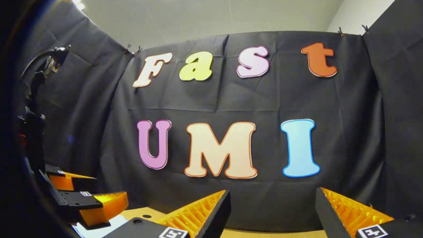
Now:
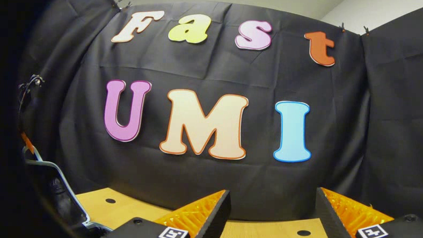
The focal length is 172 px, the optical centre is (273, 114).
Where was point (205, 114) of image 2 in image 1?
[219, 142]
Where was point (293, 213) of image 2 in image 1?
[307, 225]
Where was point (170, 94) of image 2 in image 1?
[188, 128]
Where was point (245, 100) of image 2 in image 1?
[252, 125]
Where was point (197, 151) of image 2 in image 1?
[215, 173]
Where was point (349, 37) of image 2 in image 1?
[349, 40]
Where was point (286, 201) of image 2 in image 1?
[302, 213]
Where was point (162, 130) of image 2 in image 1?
[186, 158]
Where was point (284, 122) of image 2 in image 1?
[290, 140]
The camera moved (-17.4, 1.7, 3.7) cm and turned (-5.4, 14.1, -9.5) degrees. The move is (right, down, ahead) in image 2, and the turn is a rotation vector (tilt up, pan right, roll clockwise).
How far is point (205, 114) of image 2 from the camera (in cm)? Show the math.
Match in image 1: (219, 142)
Lens distortion: too large to triangulate
Depth by eye: about 64.2 cm
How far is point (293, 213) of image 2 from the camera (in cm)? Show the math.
Match in image 1: (307, 225)
Lens distortion: too large to triangulate
Depth by eye: about 65.6 cm
